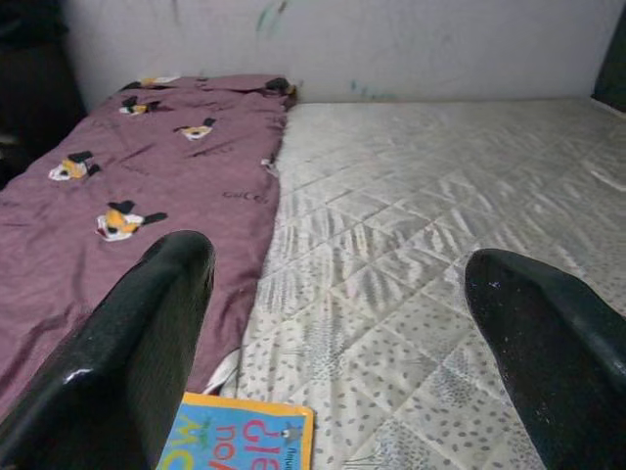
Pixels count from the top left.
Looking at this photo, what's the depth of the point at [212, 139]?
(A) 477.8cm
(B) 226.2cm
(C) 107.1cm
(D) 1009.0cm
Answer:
(C) 107.1cm
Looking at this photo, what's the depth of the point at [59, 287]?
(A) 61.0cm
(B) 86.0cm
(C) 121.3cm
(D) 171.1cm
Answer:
(A) 61.0cm
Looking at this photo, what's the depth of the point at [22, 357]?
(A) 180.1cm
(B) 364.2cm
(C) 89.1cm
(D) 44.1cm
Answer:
(D) 44.1cm
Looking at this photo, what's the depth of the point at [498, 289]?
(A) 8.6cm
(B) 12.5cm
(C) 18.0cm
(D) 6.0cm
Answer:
(A) 8.6cm
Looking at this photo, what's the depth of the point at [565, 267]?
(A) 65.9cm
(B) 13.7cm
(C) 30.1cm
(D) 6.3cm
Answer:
(A) 65.9cm
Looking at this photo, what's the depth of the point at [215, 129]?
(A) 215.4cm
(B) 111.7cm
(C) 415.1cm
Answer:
(B) 111.7cm
